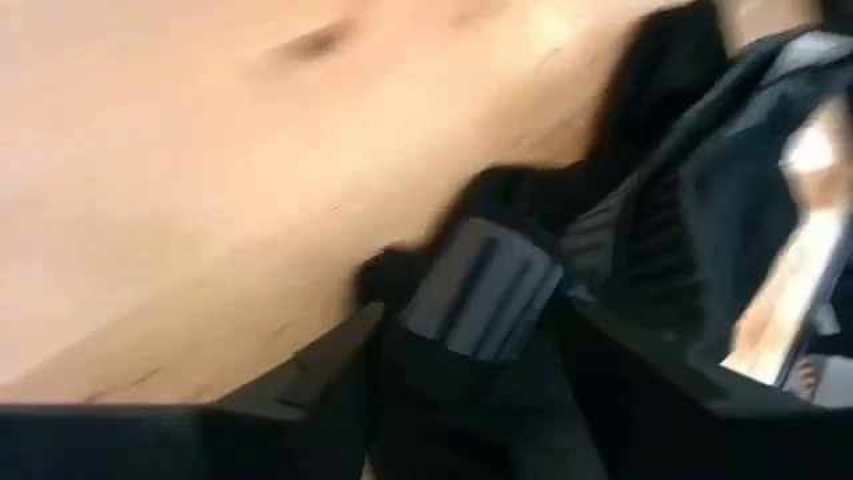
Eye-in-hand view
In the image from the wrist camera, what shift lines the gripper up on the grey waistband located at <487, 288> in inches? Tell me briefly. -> 0.1 inches right and 0.5 inches up, then it's aligned.
